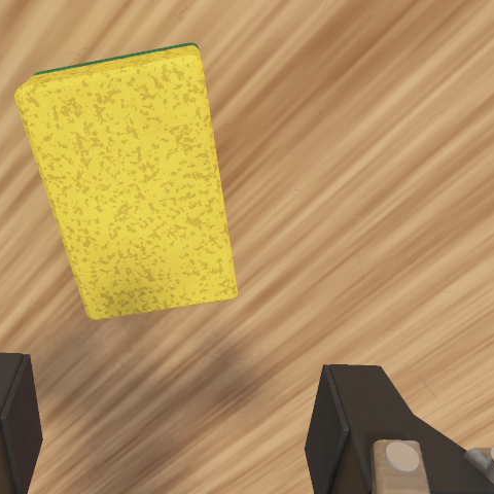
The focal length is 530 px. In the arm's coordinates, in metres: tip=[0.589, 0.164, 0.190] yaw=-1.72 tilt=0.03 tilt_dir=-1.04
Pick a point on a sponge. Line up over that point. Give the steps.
Sponge: at (133, 179)
Where the gripper would land: (175, 181)
Offset right in the picture ~ -0.015 m
Offset up in the picture ~ 0.000 m
Picture right, in the arm's axes = (cos(yaw), sin(yaw)) = (cos(-1.72), sin(-1.72)) = (-0.149, -0.989)
Picture up, in the arm's axes = (-sin(yaw), cos(yaw)) = (0.989, -0.149)
Move = offset right * picture right + offset up * picture up = -0.015 * (-0.149, -0.989) + 0.000 * (0.989, -0.149) = (0.002, 0.015) m
New position = tip + move = (0.589, 0.164) + (0.002, 0.015) = (0.591, 0.179) m
Length of the move = sqrt(0.002**2 + 0.015**2) = 0.015 m
Lined up before moving (within 0.02 m)? 0.015 < 0.02, so yes
